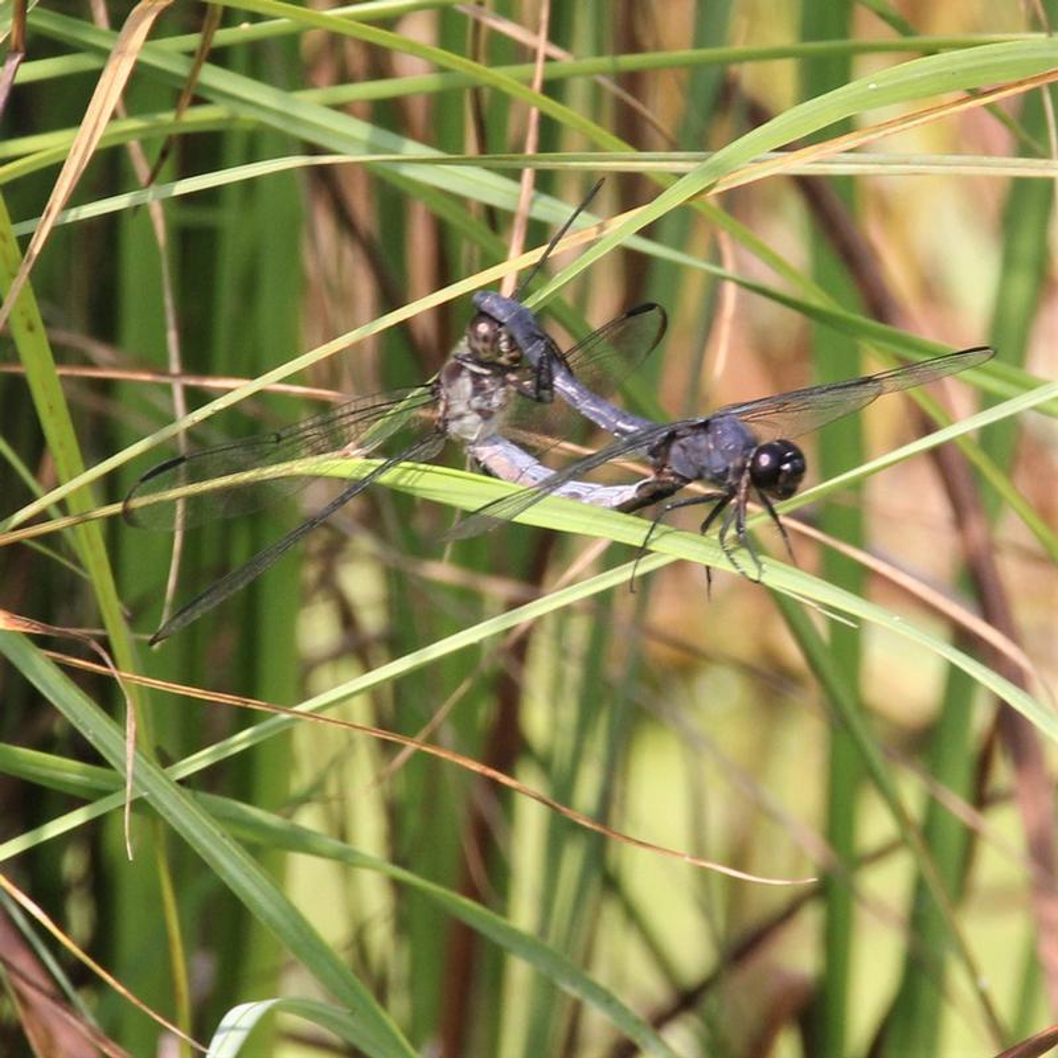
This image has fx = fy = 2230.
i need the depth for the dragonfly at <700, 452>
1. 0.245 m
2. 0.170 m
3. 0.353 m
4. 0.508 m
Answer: 1
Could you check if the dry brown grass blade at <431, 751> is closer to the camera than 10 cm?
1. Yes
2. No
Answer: 2
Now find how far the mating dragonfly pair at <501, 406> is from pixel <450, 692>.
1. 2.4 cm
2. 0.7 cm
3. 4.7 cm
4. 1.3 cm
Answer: 3
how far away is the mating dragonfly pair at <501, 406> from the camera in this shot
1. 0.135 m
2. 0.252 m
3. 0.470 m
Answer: 2
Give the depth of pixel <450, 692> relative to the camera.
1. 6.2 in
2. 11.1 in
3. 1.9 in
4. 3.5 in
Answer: 2
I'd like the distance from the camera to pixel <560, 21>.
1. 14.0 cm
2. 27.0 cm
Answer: 2
